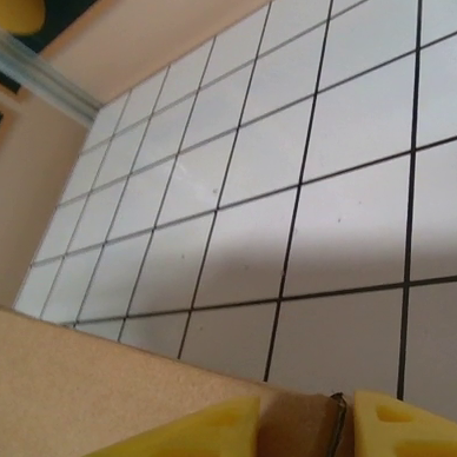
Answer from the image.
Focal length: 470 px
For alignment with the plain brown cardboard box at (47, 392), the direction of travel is left.
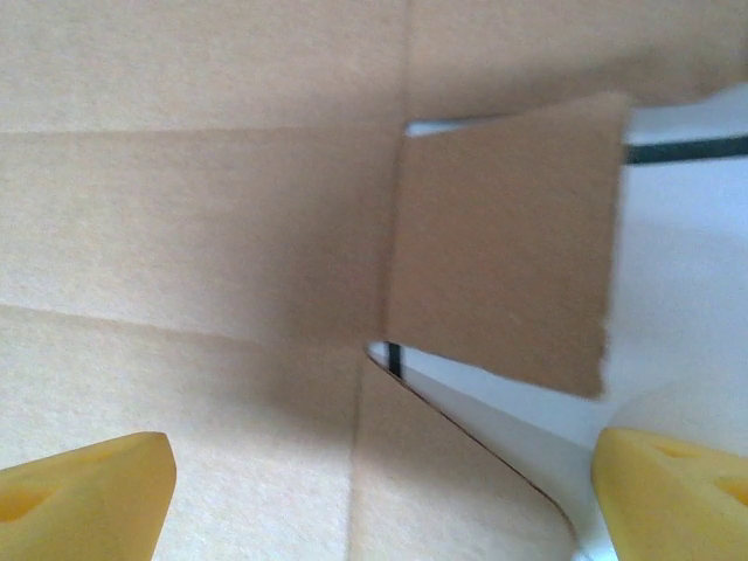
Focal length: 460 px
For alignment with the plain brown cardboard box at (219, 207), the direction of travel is left.
